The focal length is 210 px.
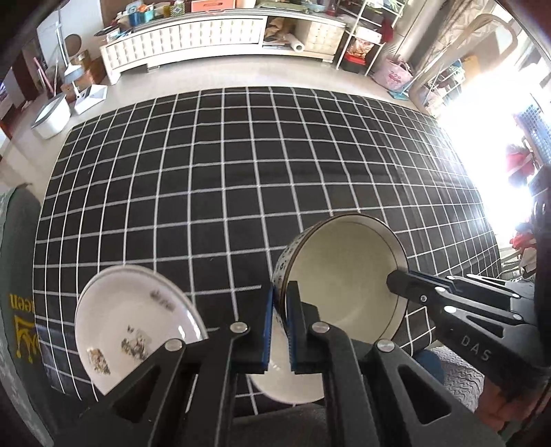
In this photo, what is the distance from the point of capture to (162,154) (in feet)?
0.895

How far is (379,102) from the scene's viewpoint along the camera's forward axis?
0.427 metres

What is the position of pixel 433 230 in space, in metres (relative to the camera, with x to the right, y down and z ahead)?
(0.280, 0.000, 0.311)

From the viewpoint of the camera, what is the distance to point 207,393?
4.3cm

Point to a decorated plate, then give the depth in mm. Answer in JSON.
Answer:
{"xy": [134, 320], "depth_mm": 178}

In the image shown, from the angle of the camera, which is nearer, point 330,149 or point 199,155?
point 199,155

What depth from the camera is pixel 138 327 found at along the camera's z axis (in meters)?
0.178

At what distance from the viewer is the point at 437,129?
46.4 centimetres

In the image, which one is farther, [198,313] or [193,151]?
[193,151]

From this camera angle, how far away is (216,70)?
1.033 m

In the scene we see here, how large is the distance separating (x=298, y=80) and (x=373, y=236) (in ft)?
4.475

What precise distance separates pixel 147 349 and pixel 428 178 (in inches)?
21.93

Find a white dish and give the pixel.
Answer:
(293, 389)

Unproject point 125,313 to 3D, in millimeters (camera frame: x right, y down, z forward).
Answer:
(-171, 92, 176)

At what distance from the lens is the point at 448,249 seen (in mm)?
304

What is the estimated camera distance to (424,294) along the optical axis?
0.102 metres

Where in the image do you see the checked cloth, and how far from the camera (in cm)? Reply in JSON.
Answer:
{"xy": [241, 172], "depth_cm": 28.2}

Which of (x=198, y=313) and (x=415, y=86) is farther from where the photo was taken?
(x=415, y=86)

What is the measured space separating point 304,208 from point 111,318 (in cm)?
28.2

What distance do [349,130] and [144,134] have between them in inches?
14.74
